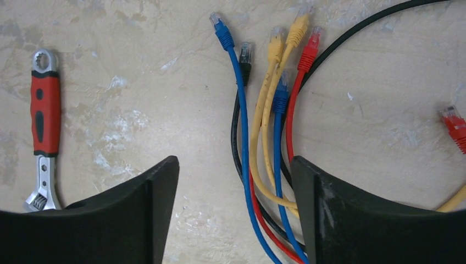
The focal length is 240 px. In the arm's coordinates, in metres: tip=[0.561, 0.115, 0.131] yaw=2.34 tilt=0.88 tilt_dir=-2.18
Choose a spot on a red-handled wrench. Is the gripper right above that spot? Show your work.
Red-handled wrench: at (44, 126)
Where the gripper would land: (253, 167)
Gap right in the picture ≈ -0.266 m
Gap up in the picture ≈ 0.043 m
Picture right, in the arm's axes = (cos(yaw), sin(yaw)) = (cos(2.34), sin(2.34)) = (-0.696, 0.718)
Picture up, in the arm's axes = (-sin(yaw), cos(yaw)) = (-0.718, -0.696)
Move = gap right · picture right + gap up · picture up = -0.266 · (-0.696, 0.718) + 0.043 · (-0.718, -0.696) = (0.154, -0.221) m
Goal = tip + move = (0.561, 0.115) + (0.154, -0.221) = (0.715, -0.106) m
Length of the move = √(0.154² + (-0.221)²) = 0.269 m
Lined up (within 0.02 m)? 0.269 ≥ 0.02, so no
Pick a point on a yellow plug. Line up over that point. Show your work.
Yellow plug: at (297, 31)
Where the gripper would land: (253, 167)
Gap right in the picture ≈ 0.040 m
Gap up in the picture ≈ 0.127 m
Picture right, in the arm's axes = (cos(yaw), sin(yaw)) = (cos(2.34), sin(2.34)) = (-0.696, 0.718)
Picture up, in the arm's axes = (-sin(yaw), cos(yaw)) = (-0.718, -0.696)
Move = gap right · picture right + gap up · picture up = 0.040 · (-0.696, 0.718) + 0.127 · (-0.718, -0.696) = (-0.119, -0.060) m
Goal = tip + move = (0.561, 0.115) + (-0.119, -0.060) = (0.442, 0.055) m
Length of the move = √((-0.119)² + (-0.060)²) = 0.133 m
Lined up to begin with (within 0.02 m)? 0.133 ≥ 0.02, so no
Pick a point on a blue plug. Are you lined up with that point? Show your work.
Blue plug: at (222, 31)
Where the gripper would land: (253, 167)
Gap right in the picture ≈ -0.031 m
Gap up in the picture ≈ 0.133 m
Picture right, in the arm's axes = (cos(yaw), sin(yaw)) = (cos(2.34), sin(2.34)) = (-0.696, 0.718)
Picture up, in the arm's axes = (-sin(yaw), cos(yaw)) = (-0.718, -0.696)
Move = gap right · picture right + gap up · picture up = -0.031 · (-0.696, 0.718) + 0.133 · (-0.718, -0.696) = (-0.074, -0.115) m
Goal = tip + move = (0.561, 0.115) + (-0.074, -0.115) = (0.487, 0.000) m
Length of the move = √((-0.074)² + (-0.115)²) = 0.137 m
Lined up (within 0.02 m)? 0.137 ≥ 0.02, so no
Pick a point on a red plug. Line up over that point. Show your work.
Red plug: at (310, 46)
Where the gripper would land: (253, 167)
Gap right in the picture ≈ 0.053 m
Gap up in the picture ≈ 0.113 m
Picture right, in the arm's axes = (cos(yaw), sin(yaw)) = (cos(2.34), sin(2.34)) = (-0.696, 0.718)
Picture up, in the arm's axes = (-sin(yaw), cos(yaw)) = (-0.718, -0.696)
Move = gap right · picture right + gap up · picture up = 0.053 · (-0.696, 0.718) + 0.113 · (-0.718, -0.696) = (-0.118, -0.041) m
Goal = tip + move = (0.561, 0.115) + (-0.118, -0.041) = (0.443, 0.074) m
Length of the move = √((-0.118)² + (-0.041)²) = 0.125 m
Lined up to begin with (within 0.02 m)? 0.125 ≥ 0.02, so no
